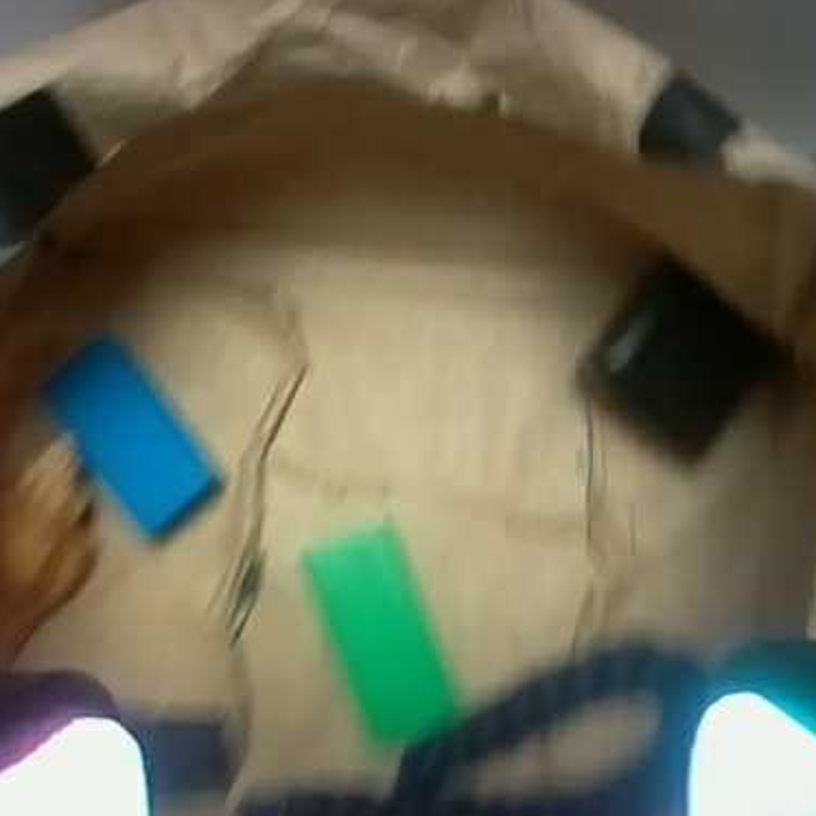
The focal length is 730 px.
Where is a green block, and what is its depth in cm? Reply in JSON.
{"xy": [366, 593], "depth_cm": 21.8}
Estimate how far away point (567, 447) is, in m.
0.232
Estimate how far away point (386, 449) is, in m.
0.236
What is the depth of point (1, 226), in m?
0.158
